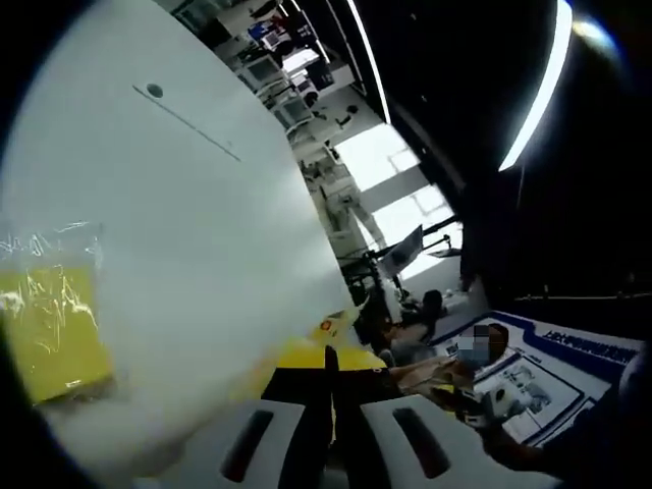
| the surface at (261, 344) z distance from camera | 24 cm |
| range the surface at (261, 344) to the surface at (414, 243) | 81 cm |
| the surface at (156, 226) or the surface at (451, 186) in front | The surface at (156, 226) |
| extra camera distance the surface at (419, 220) compared to the surface at (385, 303) | 387 cm |
| depth at the surface at (414, 243) | 90 cm |
| depth of the surface at (222, 266) | 25 cm |
| dist the surface at (156, 226) to the surface at (451, 186) | 490 cm |
